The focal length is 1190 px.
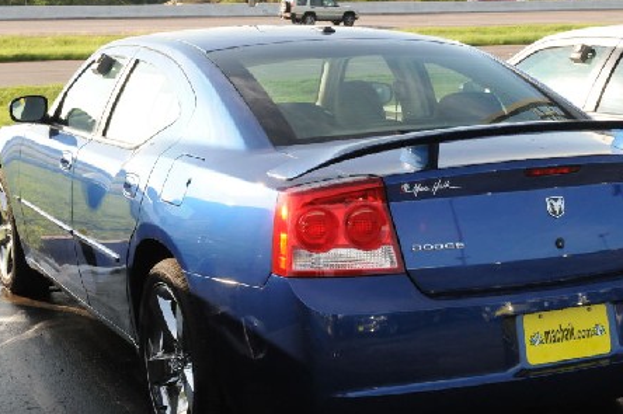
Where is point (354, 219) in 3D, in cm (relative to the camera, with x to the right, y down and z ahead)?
(13, 4, 364)

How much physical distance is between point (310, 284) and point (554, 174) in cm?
87

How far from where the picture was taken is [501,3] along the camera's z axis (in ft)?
241

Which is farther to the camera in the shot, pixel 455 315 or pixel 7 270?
pixel 7 270

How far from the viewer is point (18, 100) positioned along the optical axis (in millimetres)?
6692

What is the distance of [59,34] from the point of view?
4675 centimetres

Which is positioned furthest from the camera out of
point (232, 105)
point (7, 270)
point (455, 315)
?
point (7, 270)

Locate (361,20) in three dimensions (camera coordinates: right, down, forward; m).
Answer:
(2.51, -9.41, 59.82)

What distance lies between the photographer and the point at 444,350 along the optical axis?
3.60 metres

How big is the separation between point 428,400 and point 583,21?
2056 inches

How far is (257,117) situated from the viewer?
4.37m

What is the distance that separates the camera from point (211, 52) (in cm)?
492

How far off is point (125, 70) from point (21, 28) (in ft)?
161

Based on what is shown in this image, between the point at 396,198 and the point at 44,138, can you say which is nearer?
the point at 396,198

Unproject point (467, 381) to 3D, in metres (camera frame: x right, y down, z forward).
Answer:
(0.48, 0.53, 3.62)

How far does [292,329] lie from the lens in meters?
3.63

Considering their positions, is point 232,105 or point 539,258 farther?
point 232,105

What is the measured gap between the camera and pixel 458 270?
3.65 metres

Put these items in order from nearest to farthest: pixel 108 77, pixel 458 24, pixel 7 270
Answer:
pixel 108 77 → pixel 7 270 → pixel 458 24

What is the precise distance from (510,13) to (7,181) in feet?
205

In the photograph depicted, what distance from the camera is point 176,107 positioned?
4859 millimetres

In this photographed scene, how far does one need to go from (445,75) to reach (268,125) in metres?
0.98

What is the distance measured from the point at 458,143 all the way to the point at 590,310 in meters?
0.72
